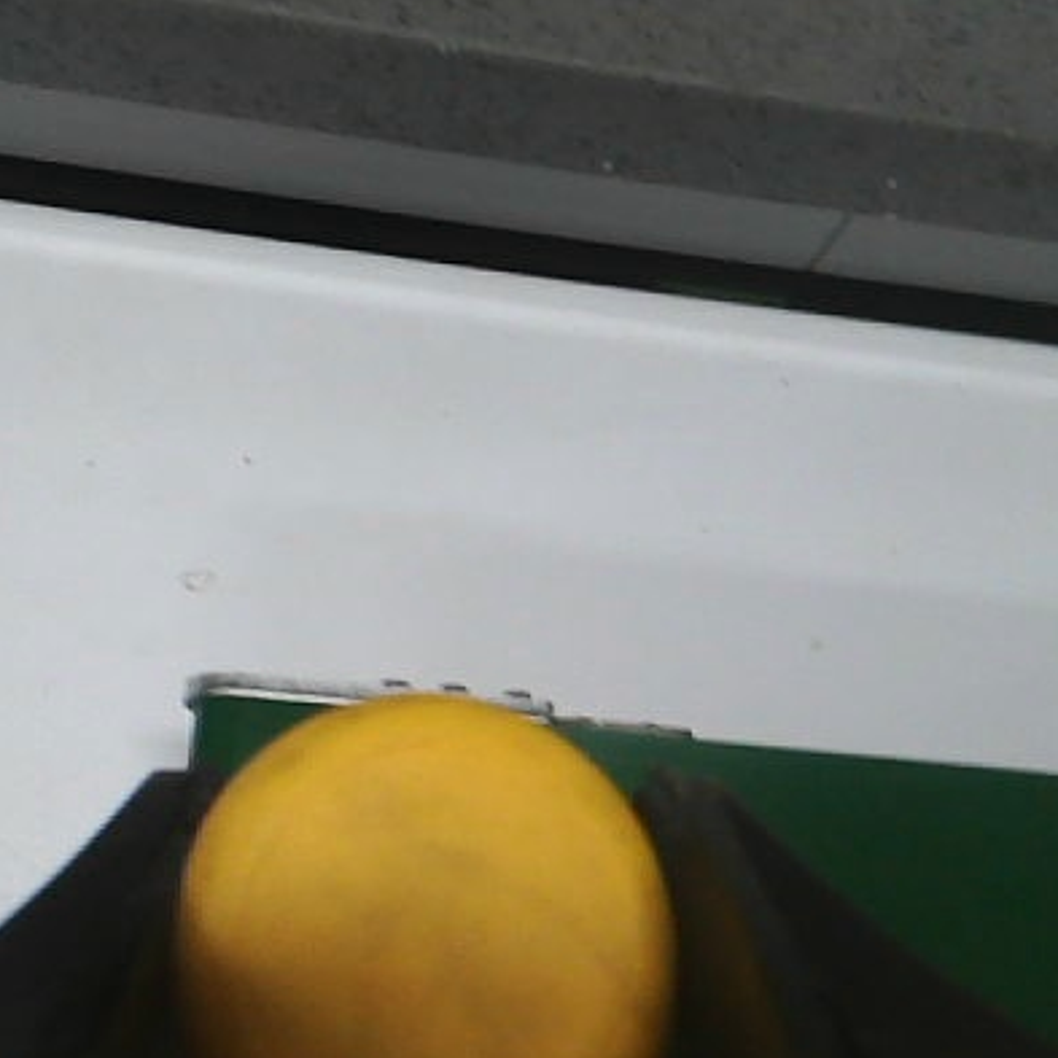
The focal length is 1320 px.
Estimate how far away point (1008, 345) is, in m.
0.438
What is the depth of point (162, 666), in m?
0.353
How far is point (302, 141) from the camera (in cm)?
37.3
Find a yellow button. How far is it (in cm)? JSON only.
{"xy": [426, 930], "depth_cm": 9.8}
